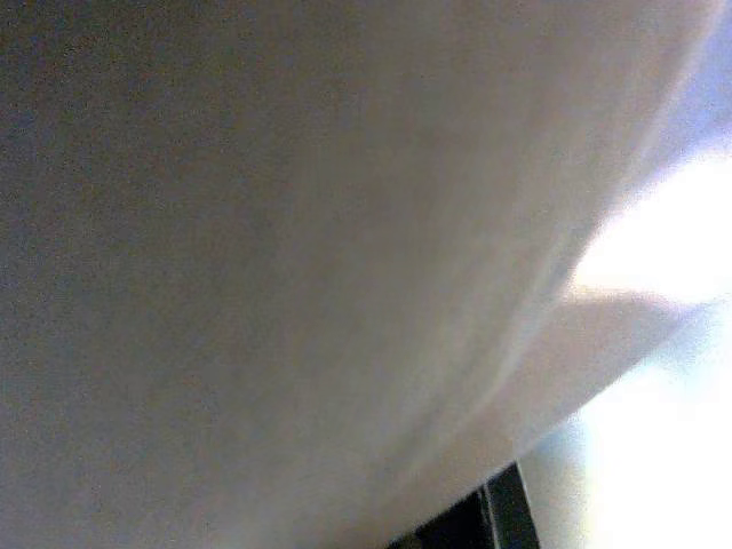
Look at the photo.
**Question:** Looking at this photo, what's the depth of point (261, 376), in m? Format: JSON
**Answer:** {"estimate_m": 0.12}

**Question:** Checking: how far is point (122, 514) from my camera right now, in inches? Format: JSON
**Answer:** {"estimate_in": 4}

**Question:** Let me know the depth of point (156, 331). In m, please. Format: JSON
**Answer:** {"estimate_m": 0.12}

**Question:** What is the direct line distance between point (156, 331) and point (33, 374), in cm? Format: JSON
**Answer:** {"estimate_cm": 3}

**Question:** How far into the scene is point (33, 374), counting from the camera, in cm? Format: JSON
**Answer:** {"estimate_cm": 9}

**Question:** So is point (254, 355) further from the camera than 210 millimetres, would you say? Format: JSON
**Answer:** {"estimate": false}

